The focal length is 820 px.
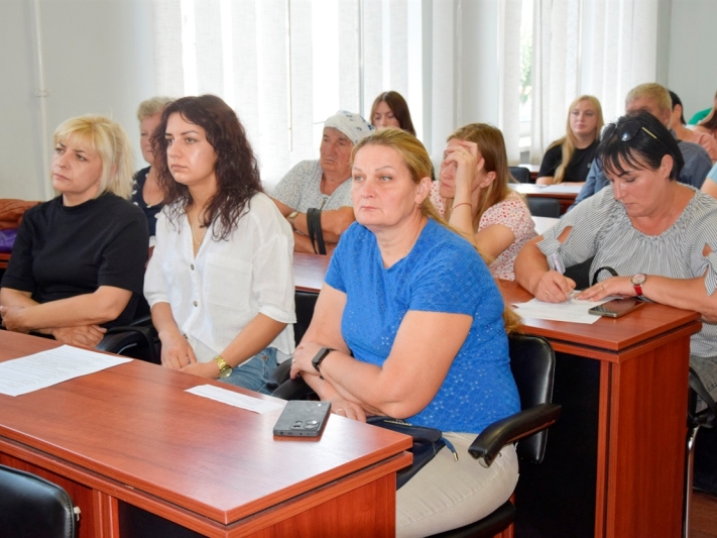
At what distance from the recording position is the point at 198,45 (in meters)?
4.64

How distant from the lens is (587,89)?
841 cm

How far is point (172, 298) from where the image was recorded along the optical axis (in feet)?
8.55

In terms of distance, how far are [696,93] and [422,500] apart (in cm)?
901

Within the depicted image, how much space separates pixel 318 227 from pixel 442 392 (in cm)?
187

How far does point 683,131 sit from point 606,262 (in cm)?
354

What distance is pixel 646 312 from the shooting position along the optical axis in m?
2.31

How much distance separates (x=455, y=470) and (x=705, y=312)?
98cm

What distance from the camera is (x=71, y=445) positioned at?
1445mm

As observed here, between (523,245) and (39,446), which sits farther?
(523,245)

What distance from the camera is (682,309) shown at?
7.67 feet

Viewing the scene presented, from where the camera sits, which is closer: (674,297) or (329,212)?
(674,297)

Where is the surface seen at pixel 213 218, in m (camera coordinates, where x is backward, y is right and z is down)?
(-2.48, -0.44, -0.15)

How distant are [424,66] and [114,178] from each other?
387cm

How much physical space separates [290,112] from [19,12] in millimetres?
1659

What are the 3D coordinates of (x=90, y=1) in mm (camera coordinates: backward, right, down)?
(-4357, -1417, -1412)

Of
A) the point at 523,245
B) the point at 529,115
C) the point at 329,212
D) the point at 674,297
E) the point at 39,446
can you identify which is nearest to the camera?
the point at 39,446

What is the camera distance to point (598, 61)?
841cm

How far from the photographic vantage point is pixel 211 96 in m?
2.54

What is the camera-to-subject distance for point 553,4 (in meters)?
7.65

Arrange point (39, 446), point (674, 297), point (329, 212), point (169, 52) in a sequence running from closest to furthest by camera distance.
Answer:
point (39, 446) → point (674, 297) → point (329, 212) → point (169, 52)

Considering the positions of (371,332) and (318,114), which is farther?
(318,114)

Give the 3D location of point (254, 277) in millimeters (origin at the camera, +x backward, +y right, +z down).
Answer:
(-2480, -313, 24)
